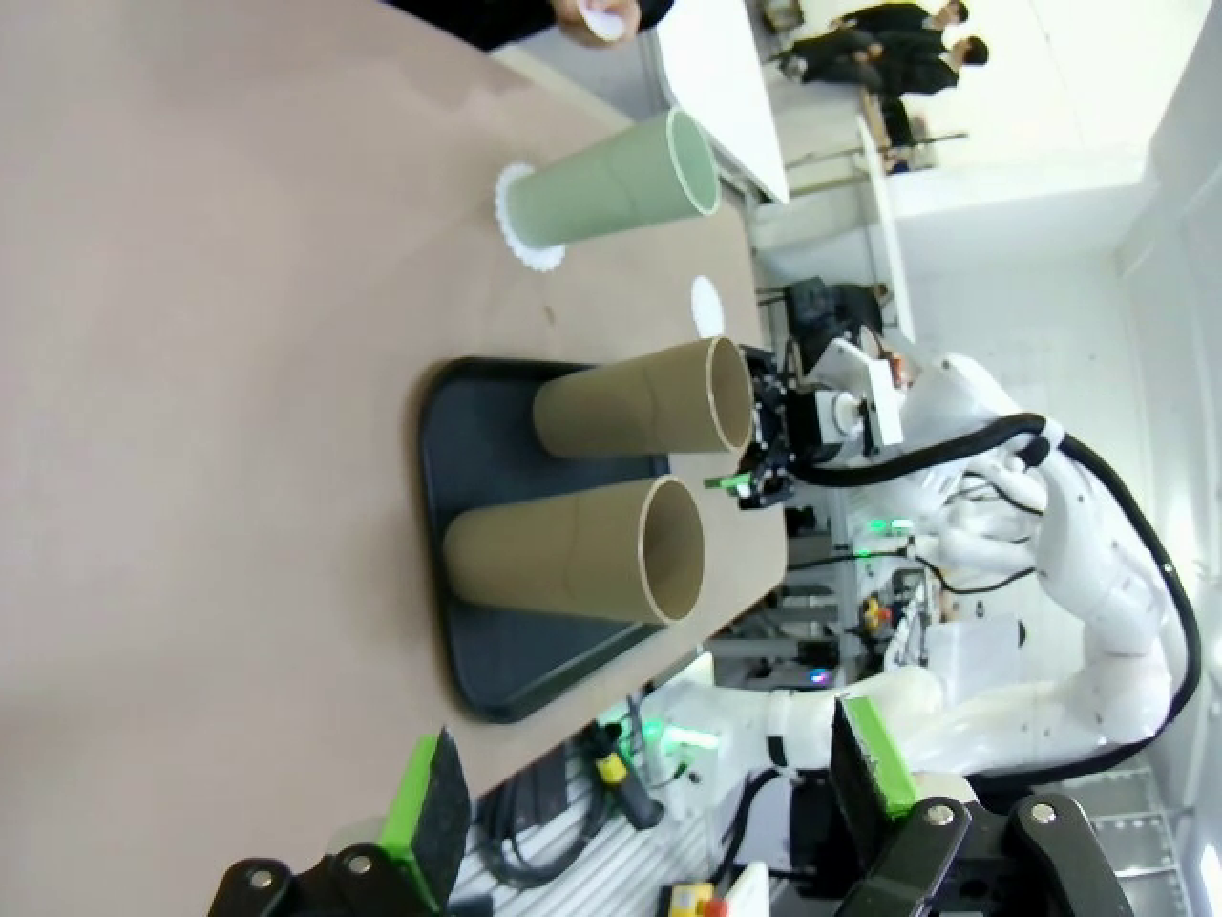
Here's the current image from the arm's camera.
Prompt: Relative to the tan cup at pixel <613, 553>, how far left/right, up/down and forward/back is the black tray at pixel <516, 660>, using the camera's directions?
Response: Left by 7.3cm / down by 9.9cm / forward by 14.0cm

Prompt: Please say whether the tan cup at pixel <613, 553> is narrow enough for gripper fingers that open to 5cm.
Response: No

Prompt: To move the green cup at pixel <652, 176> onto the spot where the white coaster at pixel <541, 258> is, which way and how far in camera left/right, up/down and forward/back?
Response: Left by 9.0cm / down by 2.9cm / forward by 11.0cm

